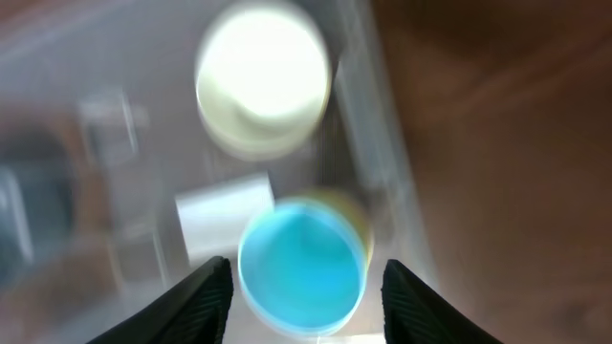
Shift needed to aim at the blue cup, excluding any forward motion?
0 in left and 4 in down
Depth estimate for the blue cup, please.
9 in
